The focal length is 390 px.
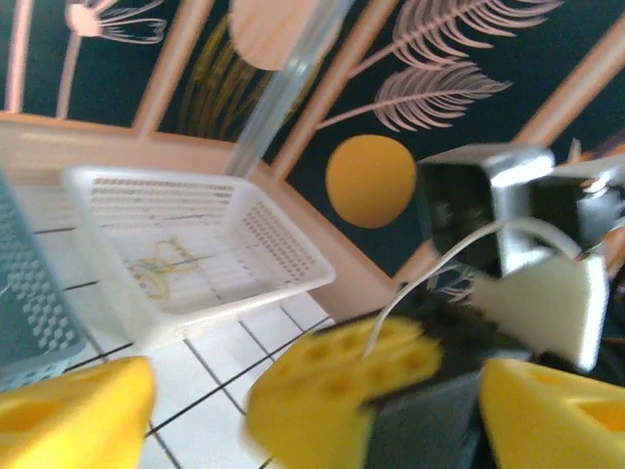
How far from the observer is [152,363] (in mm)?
445

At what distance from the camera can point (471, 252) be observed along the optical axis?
13.6cm

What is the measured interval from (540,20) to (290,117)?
45.6 cm

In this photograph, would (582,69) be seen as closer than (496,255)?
No

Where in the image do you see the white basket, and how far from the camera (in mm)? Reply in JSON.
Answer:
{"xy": [283, 249], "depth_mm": 681}

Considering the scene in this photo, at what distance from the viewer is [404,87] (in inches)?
26.76

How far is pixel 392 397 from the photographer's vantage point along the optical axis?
10.6cm

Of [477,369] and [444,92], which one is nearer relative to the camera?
[477,369]

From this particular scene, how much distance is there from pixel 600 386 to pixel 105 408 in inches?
3.78

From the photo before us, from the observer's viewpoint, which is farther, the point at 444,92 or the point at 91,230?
the point at 444,92

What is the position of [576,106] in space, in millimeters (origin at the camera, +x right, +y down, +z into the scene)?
(389, -189, 558)

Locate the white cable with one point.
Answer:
[451, 255]

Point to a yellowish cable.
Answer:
[161,264]

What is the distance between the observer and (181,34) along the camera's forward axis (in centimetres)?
55.9

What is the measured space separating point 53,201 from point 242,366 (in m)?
0.36

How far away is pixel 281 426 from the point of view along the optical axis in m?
0.11

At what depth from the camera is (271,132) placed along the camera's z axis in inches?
32.23

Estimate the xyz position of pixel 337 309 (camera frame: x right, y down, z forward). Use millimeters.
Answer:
(53, 145, 772)

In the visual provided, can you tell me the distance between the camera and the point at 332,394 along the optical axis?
113 millimetres

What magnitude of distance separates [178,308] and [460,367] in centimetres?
47.2
